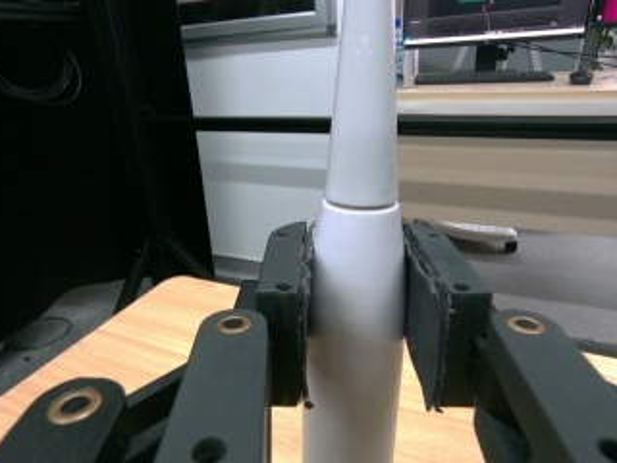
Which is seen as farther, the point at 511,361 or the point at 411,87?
the point at 411,87

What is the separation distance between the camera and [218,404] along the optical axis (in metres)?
0.054

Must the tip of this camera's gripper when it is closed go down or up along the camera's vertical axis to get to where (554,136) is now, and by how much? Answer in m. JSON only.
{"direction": "up", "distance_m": 0.210}

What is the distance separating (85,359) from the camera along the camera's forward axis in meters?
0.441

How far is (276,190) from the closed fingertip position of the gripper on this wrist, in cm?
144.9

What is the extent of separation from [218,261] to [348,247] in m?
1.688

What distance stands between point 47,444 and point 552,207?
1.419m

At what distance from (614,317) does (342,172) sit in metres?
1.660

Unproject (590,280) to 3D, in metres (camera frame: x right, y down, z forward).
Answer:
(1.090, 0.190, 1.583)

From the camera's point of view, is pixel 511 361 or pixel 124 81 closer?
pixel 511 361

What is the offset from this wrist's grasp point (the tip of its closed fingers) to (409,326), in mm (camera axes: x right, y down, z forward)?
(12, 15, -18)

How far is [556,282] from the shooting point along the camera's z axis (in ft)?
5.188

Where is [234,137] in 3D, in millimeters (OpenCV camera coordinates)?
(-270, -342, 1539)

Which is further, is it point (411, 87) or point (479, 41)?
point (479, 41)

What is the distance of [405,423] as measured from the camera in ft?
1.116

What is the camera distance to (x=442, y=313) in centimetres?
7.4

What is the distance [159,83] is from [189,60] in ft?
0.884

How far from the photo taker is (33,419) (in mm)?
54

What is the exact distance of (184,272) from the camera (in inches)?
58.57

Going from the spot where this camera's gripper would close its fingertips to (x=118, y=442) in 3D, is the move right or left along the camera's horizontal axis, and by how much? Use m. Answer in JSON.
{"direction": "left", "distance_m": 0.036}

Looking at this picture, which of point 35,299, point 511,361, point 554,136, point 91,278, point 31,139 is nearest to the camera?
point 511,361

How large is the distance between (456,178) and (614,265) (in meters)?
0.903

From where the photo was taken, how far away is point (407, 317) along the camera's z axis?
0.314ft

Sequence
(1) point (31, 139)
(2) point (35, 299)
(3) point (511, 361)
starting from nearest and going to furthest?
(3) point (511, 361)
(1) point (31, 139)
(2) point (35, 299)

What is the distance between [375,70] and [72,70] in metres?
1.417

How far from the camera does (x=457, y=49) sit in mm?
1839

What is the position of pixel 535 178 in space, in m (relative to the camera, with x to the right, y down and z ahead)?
(0.672, -0.157, 1.223)
